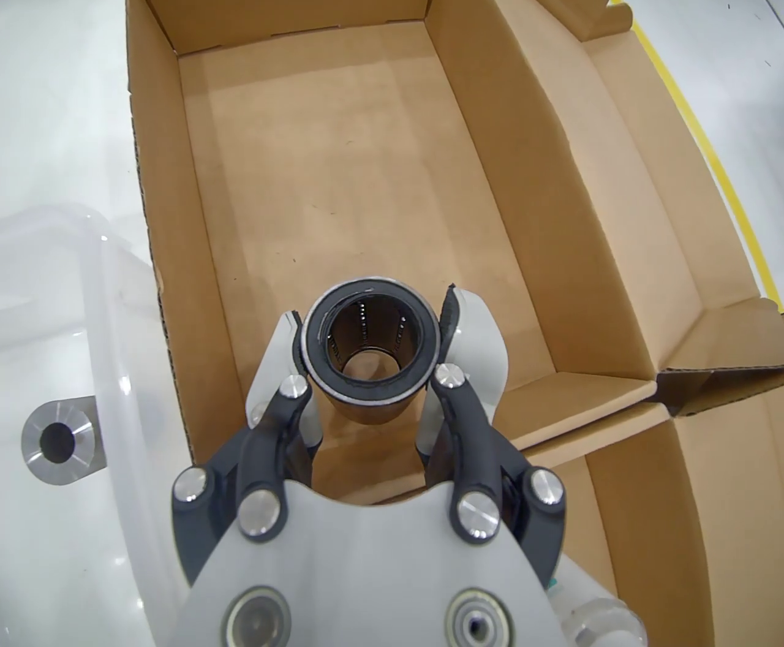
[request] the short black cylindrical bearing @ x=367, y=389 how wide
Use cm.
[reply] 4.9 centimetres
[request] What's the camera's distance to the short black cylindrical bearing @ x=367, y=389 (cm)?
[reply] 9.8 centimetres
